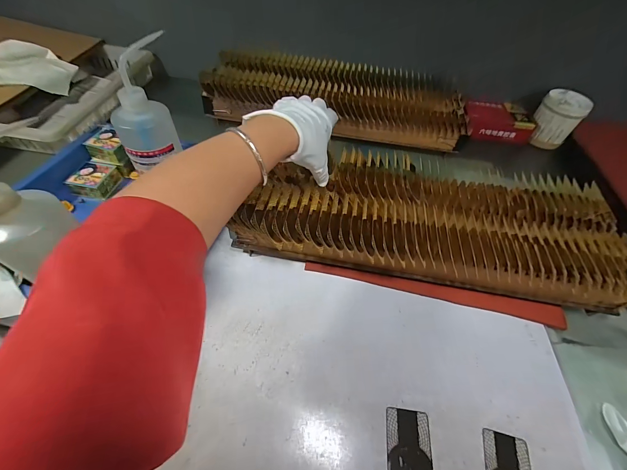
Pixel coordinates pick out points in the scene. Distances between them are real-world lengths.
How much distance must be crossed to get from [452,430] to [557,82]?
1.073 metres

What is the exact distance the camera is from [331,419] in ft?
1.093

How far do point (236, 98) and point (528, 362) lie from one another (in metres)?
0.678

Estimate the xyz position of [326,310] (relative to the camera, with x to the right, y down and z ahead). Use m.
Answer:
(0.018, 0.104, 0.403)

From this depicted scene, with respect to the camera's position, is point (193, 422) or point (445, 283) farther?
point (445, 283)

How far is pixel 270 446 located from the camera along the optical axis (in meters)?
0.313

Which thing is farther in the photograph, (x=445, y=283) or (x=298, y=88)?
(x=298, y=88)

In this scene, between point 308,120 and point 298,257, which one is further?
point 298,257

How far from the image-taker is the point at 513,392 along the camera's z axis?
0.360 metres

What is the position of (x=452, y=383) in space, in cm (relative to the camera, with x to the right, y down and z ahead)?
(17.5, 18.7, 36.5)

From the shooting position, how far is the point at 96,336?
0.416 ft

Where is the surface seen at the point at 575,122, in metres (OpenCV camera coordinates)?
(0.617, -0.264, 0.684)

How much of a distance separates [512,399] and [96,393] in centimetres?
43.0

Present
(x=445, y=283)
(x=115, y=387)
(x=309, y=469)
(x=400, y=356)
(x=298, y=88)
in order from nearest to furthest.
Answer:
(x=115, y=387)
(x=309, y=469)
(x=400, y=356)
(x=445, y=283)
(x=298, y=88)

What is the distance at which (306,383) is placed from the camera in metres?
0.354

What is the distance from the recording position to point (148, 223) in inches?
6.77

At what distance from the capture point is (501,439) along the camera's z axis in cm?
33.2

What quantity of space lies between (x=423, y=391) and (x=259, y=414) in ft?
0.650

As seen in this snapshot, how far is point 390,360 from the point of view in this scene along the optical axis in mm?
373

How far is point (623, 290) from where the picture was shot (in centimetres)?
37.8

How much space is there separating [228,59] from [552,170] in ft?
2.785

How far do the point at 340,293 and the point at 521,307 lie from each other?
0.279 metres

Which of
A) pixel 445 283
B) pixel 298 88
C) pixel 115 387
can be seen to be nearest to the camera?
pixel 115 387
